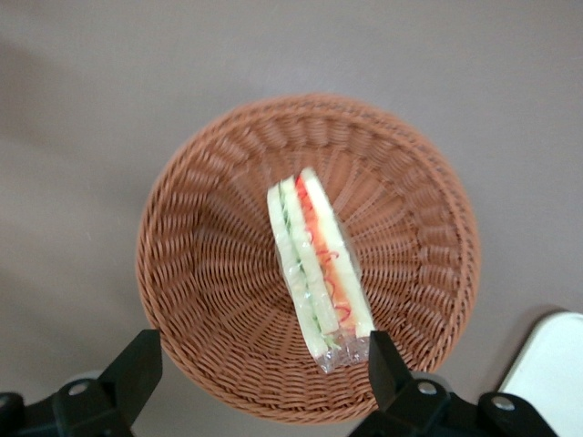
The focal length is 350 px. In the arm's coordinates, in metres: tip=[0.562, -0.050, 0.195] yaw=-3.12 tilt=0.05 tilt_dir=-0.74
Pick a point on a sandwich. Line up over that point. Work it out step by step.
Sandwich: at (315, 264)
Spot straight below the gripper: (281, 276)
Error right in the picture ≈ 0.025 m
Error up in the picture ≈ 0.009 m
Picture right, in the arm's axes = (cos(yaw), sin(yaw)) = (cos(-3.12), sin(-3.12)) = (-1.000, -0.022)
Picture up, in the arm's axes = (-sin(yaw), cos(yaw)) = (0.022, -1.000)
Move = error right × picture right + error up × picture up = 0.025 × (-1.000, -0.022) + 0.009 × (0.022, -1.000) = (-0.025, -0.010) m
Target = tip + move = (0.562, -0.050) + (-0.025, -0.010) = (0.537, -0.060) m
Length of the move = √((-0.025)² + (-0.010)²) = 0.027 m
Lined up before moving (within 0.02 m)? 0.027 ≥ 0.02, so no
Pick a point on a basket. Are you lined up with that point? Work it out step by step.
Basket: at (199, 273)
Spot straight below the gripper: (281, 276)
Error right in the picture ≈ -0.086 m
Error up in the picture ≈ -0.022 m
Picture right, in the arm's axes = (cos(yaw), sin(yaw)) = (cos(-3.12), sin(-3.12)) = (-1.000, -0.022)
Picture up, in the arm's axes = (-sin(yaw), cos(yaw)) = (0.022, -1.000)
Move = error right × picture right + error up × picture up = -0.086 × (-1.000, -0.022) + (-0.022) × (0.022, -1.000) = (0.086, 0.024) m
Target = tip + move = (0.562, -0.050) + (0.086, 0.024) = (0.648, -0.026) m
Length of the move = √(0.086² + 0.024²) = 0.089 m
Lined up (within 0.02 m)? 0.089 ≥ 0.02, so no
